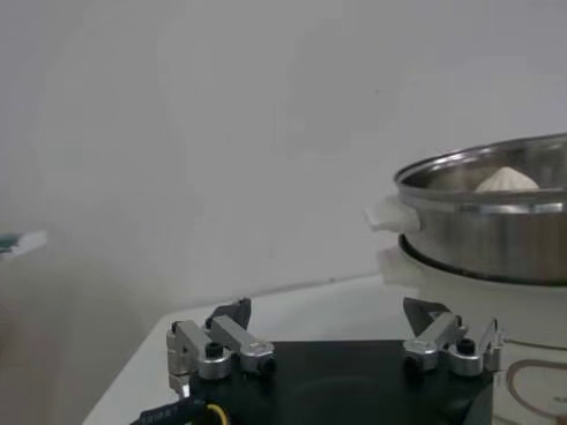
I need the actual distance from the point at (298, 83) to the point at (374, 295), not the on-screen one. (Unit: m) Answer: 0.372m
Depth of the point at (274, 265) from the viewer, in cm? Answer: 70.6cm
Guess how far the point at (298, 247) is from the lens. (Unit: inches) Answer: 27.4in
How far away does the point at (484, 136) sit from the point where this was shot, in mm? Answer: 631mm
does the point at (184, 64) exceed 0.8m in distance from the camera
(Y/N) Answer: N
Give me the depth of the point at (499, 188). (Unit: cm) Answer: 41.4cm
